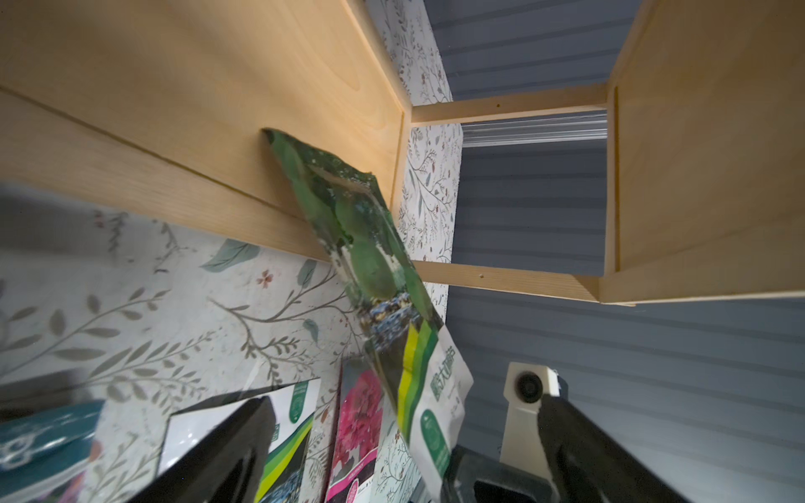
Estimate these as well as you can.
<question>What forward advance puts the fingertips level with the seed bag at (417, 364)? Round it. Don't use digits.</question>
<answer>Four centimetres</answer>
